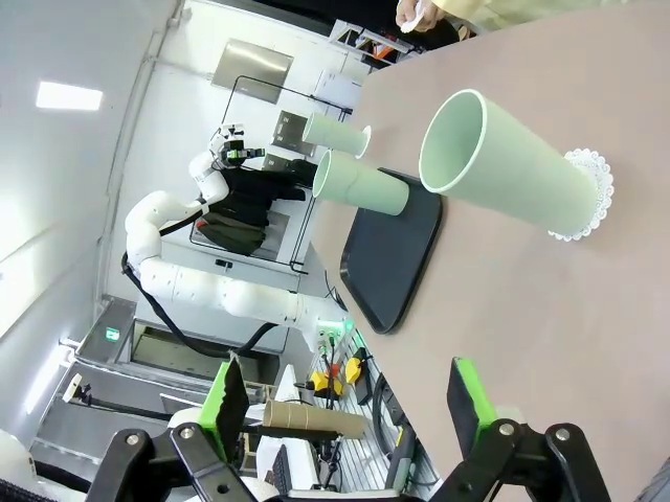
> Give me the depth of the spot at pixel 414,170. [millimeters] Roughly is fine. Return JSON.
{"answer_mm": 673}
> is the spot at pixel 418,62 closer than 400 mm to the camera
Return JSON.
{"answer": false}
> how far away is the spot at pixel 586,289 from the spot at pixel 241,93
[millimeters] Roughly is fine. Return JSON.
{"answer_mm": 4258}
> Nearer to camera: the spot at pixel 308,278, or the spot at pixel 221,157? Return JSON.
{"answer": "spot at pixel 221,157"}
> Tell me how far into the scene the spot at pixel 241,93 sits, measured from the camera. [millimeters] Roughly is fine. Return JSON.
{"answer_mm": 3863}
